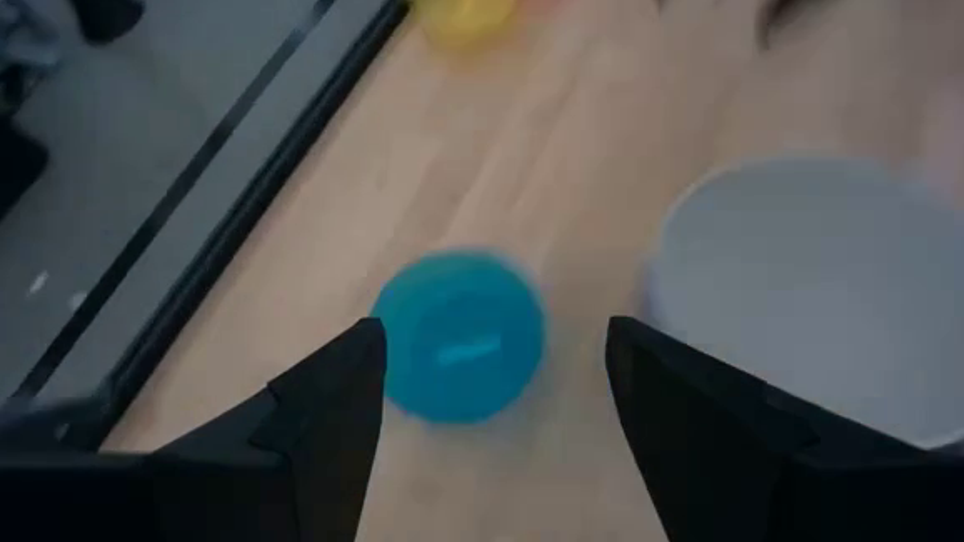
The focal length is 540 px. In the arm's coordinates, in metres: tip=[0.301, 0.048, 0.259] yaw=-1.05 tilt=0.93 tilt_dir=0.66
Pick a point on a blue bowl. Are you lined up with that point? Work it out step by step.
Blue bowl: pixel (456, 307)
Going straight down, the gripper lands at: (548, 510)
Gap right in the picture ≈ -0.055 m
Gap up in the picture ≈ 0.138 m
Picture right, in the arm's axes = (cos(yaw), sin(yaw)) = (cos(-1.05), sin(-1.05)) = (0.498, -0.867)
Picture up, in the arm's axes = (-sin(yaw), cos(yaw)) = (0.867, 0.498)
Move = gap right × picture right + gap up × picture up = -0.055 × (0.498, -0.867) + 0.138 × (0.867, 0.498) = (0.092, 0.116) m
Goal = tip + move = (0.301, 0.048) + (0.092, 0.116) = (0.393, 0.164) m
Distance to move = √(0.092² + 0.116²) = 0.148 m
Lined up (within 0.02 m)? 0.148 ≥ 0.02, so no
